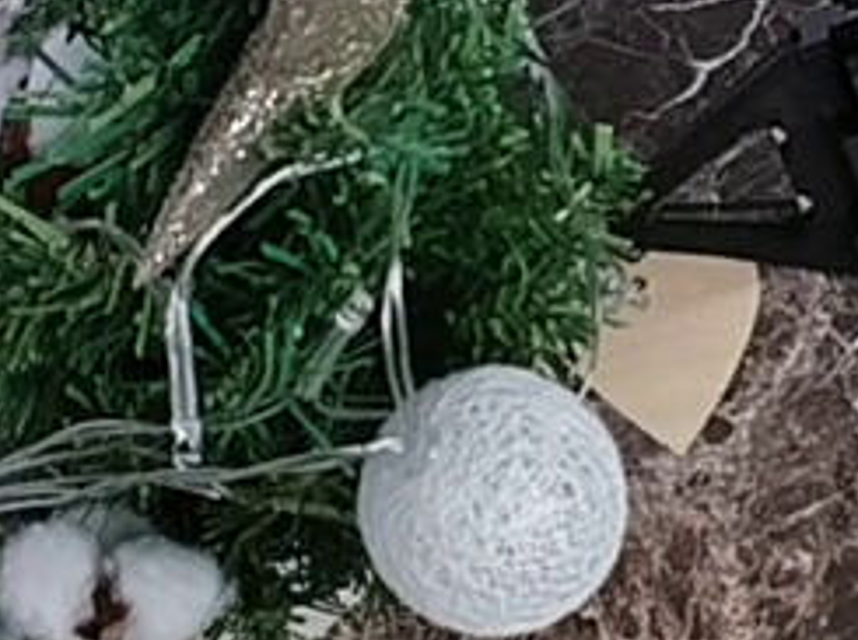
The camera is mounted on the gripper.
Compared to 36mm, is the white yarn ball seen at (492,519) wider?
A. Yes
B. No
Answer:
A. Yes
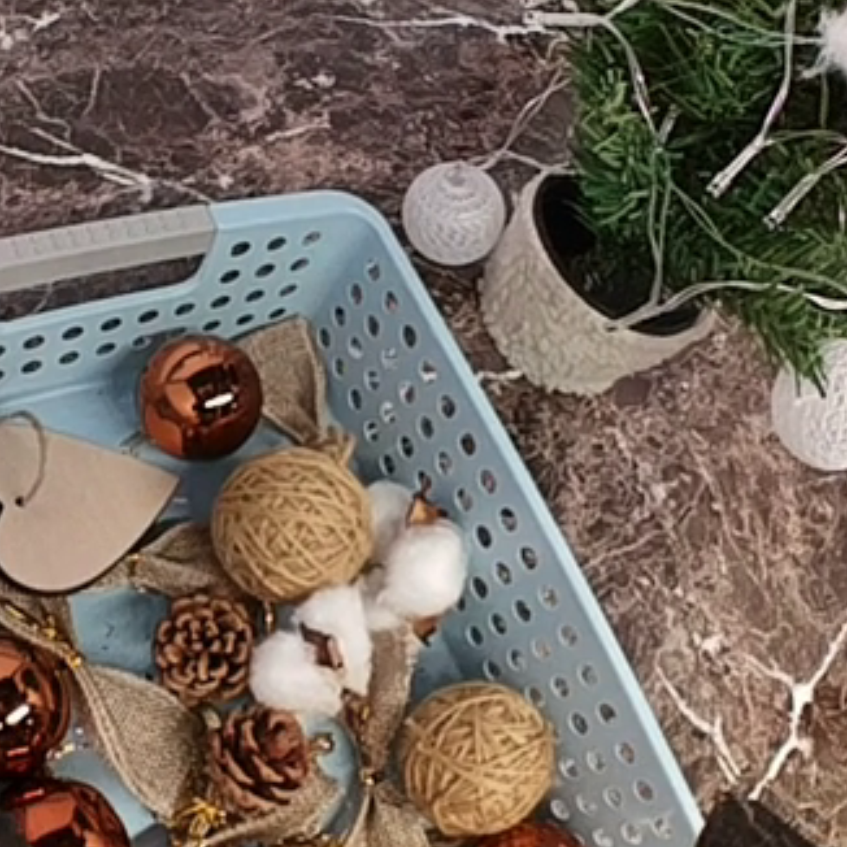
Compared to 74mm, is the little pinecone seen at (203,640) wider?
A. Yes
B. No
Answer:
B. No
